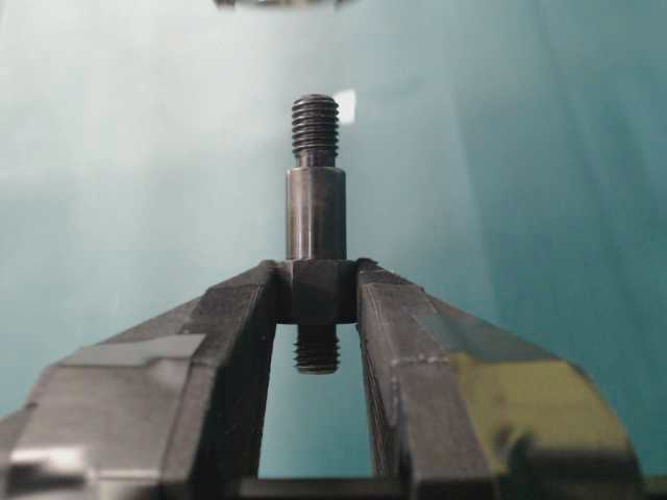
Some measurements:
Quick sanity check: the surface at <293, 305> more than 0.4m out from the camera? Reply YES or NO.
NO

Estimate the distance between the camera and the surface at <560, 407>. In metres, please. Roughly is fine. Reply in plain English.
The image puts the surface at <560, 407> at a depth of 0.08m.

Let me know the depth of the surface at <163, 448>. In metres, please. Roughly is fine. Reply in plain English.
The surface at <163, 448> lies at roughly 0.08m from the camera.

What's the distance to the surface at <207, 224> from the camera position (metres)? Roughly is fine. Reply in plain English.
The distance between the lens and the surface at <207, 224> is 0.28m.

